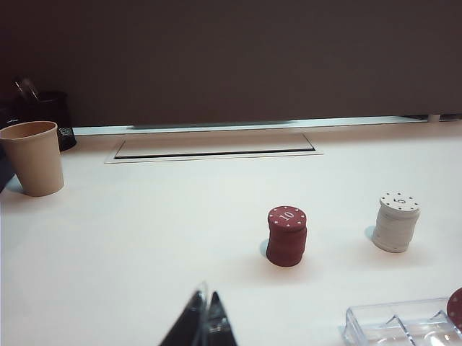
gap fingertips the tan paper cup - 45 centimetres
